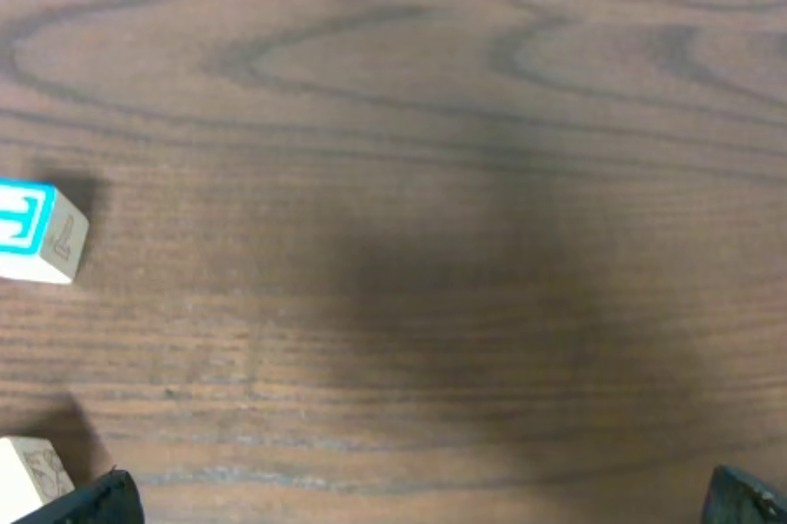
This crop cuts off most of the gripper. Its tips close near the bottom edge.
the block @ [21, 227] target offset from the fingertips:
Left: 147 millimeters, then up: 12 millimeters, then forward: 132 millimeters
